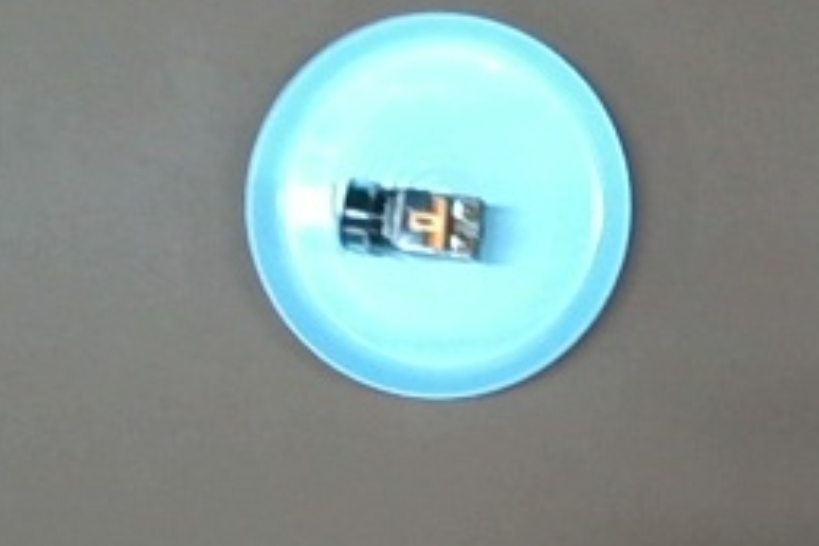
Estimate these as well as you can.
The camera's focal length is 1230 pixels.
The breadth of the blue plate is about 188 mm.
